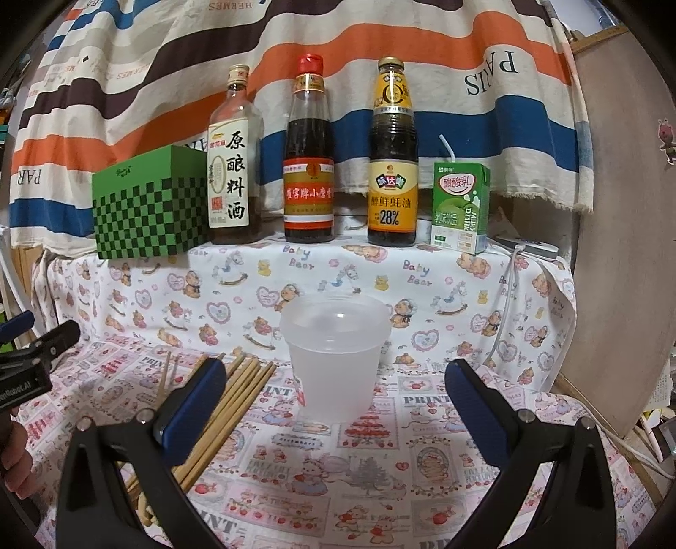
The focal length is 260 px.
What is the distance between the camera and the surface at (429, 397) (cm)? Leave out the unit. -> 25.0
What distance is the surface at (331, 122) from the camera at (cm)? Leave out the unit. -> 29.9
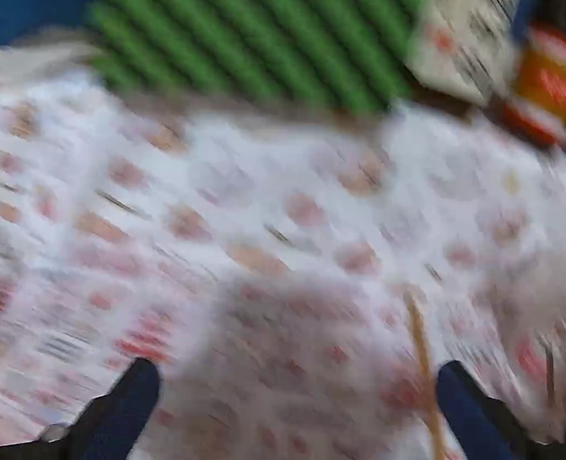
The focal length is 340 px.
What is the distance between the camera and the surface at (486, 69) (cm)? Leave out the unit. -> 18.6
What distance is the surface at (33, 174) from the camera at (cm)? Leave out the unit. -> 22.0
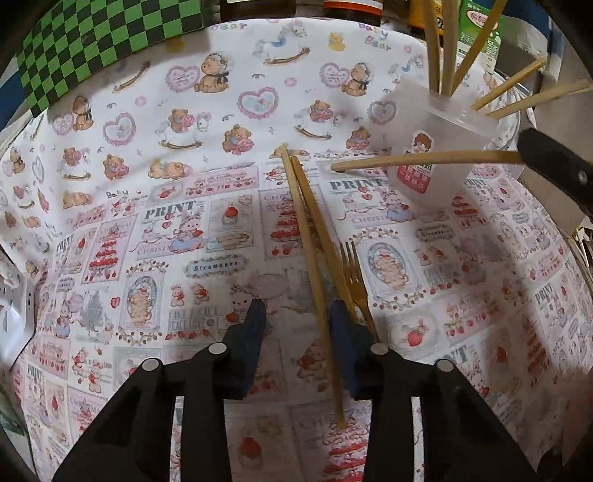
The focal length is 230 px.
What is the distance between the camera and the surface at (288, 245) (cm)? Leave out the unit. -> 15.8
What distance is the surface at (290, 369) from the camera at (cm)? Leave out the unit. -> 11.0
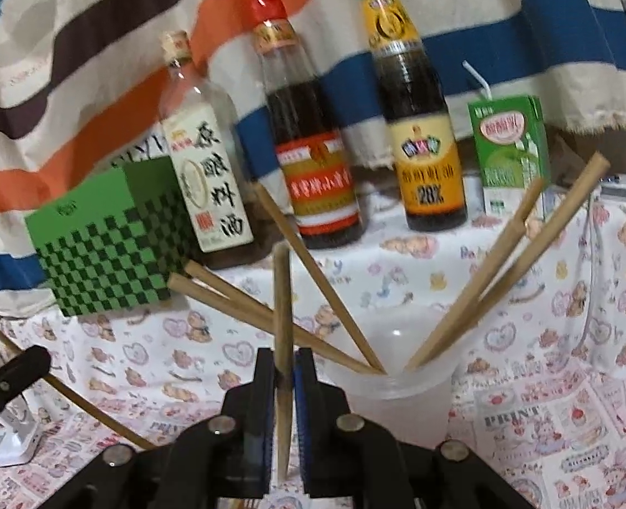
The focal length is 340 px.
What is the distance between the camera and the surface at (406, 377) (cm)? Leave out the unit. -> 18.7
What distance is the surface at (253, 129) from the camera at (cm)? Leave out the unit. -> 31.7
